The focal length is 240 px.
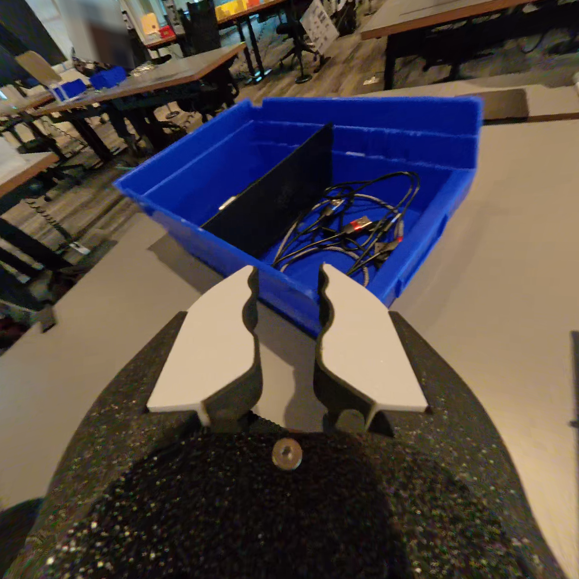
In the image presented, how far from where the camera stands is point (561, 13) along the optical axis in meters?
1.013

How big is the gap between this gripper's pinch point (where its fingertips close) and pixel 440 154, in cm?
20.4

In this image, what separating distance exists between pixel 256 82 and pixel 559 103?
4776 mm

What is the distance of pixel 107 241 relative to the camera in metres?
2.021

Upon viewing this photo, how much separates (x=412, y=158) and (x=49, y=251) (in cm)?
164.1

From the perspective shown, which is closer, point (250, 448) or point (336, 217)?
point (250, 448)

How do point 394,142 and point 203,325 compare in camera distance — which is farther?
point 394,142

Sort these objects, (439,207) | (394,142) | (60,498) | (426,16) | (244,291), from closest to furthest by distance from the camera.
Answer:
(60,498)
(244,291)
(439,207)
(394,142)
(426,16)

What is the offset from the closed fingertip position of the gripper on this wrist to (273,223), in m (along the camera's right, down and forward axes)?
(-0.017, -0.063, 0.125)

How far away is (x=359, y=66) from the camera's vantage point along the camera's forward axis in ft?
10.258

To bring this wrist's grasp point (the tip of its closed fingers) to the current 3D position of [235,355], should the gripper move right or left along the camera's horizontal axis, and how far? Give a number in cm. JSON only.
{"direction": "left", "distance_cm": 1.7}

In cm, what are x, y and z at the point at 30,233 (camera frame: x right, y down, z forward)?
(-263.1, -56.9, 246.9)

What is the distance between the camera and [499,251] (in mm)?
219

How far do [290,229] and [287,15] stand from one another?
14.636 ft

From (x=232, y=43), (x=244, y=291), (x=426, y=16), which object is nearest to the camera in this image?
(x=244, y=291)

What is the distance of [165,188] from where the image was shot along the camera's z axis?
0.291 metres

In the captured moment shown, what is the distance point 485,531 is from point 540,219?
29.5 centimetres

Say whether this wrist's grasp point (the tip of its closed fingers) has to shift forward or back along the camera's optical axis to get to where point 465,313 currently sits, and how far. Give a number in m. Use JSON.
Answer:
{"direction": "forward", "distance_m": 0.050}

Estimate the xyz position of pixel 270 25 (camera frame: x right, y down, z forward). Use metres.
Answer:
(-0.348, -4.726, 4.344)

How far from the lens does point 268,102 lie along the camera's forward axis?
309 mm

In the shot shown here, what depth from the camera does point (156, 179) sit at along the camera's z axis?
0.282 meters

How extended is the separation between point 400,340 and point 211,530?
7.0 cm

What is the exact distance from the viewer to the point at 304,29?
3.301 m

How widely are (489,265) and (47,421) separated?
1.401ft

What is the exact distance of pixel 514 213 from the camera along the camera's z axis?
0.239 metres

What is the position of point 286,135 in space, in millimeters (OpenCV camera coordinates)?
(-4, -205, 324)

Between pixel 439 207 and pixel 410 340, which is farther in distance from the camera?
pixel 439 207
